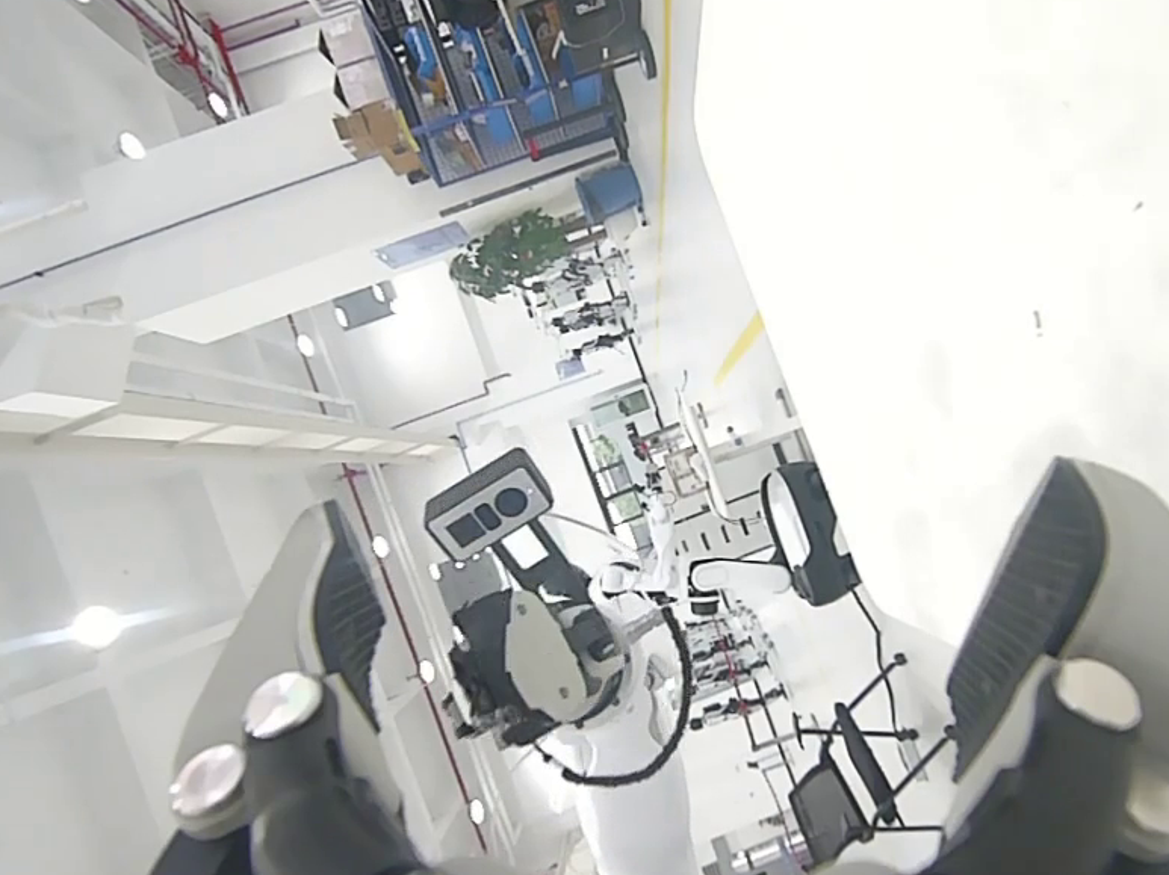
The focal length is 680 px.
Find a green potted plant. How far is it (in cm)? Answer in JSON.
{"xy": [530, 241], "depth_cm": 609.9}
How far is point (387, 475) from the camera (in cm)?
800.4
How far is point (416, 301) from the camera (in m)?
7.344
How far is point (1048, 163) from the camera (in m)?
0.256
